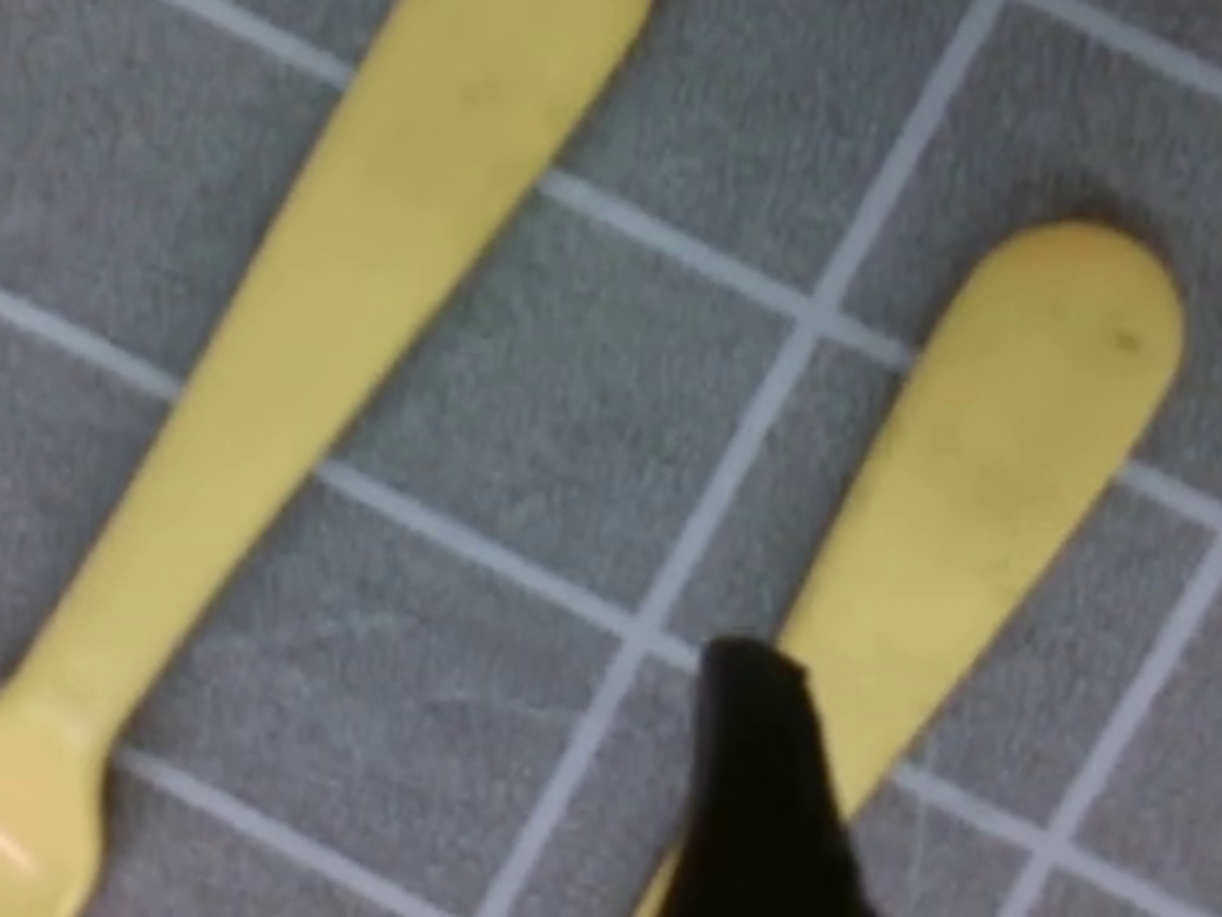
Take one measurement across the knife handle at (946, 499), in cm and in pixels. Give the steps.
Actual span ≈ 2.0 cm
Endpoints: (871, 449), (1045, 566)
Apparent span = √((1045 − 871)² + (566 − 449)²) = 210 px
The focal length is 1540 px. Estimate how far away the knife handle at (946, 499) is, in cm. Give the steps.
Distance from the camera = focal length × actual span / apparent span = 1540 × 2.0 / 210 = 14.7 cm
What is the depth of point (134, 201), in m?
0.162
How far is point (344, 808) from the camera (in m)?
0.165
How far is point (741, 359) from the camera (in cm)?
15.9
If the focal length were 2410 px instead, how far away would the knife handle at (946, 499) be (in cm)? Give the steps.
Distance from the camera = focal length × actual span / apparent span = 2410 × 2.0 / 210 = 23.0 cm
